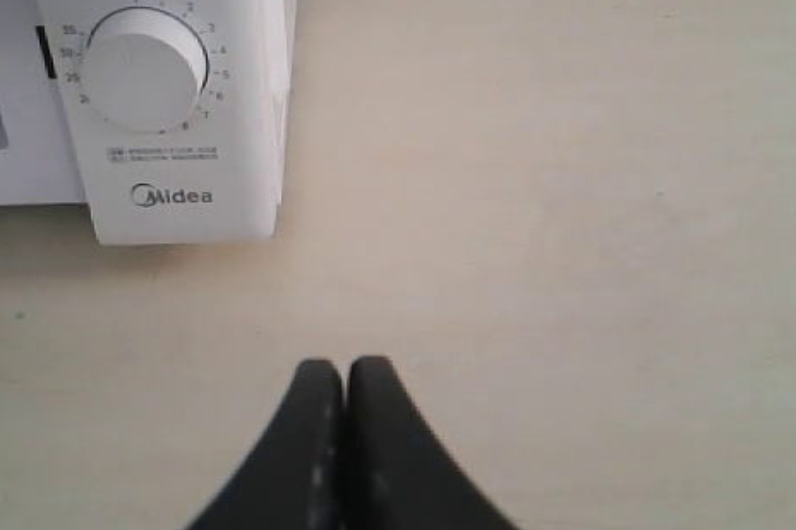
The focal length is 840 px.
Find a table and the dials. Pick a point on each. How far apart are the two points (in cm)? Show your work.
Table: at (575, 160), depth ≈ 46.8 cm
Dials: at (143, 66), depth ≈ 31.3 cm
Offset across the image ≈ 20.3 cm
Depth offset = 46.8 − 31.3 = 15.5 cm
Distance = √(offset across the image² + depth offset²) = √(20.3² + 15.5²) = 25.5 cm
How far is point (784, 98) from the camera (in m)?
0.515
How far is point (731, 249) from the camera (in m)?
0.404
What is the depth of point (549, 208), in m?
0.434
